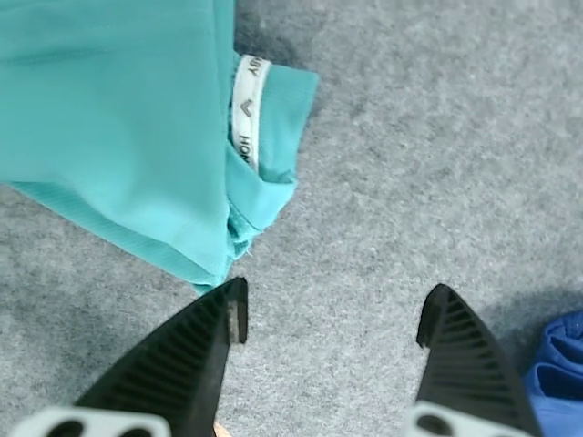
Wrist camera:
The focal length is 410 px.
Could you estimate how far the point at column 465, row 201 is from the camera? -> Estimated at 18.8 cm.
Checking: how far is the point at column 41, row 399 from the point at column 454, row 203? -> 22.7 cm
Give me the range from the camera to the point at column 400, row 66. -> Somewhere near 16.8 cm.
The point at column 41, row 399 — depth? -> Estimated at 21.3 cm.
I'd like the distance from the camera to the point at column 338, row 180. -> About 18.3 cm.
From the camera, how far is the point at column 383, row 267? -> I'd say 19.8 cm.
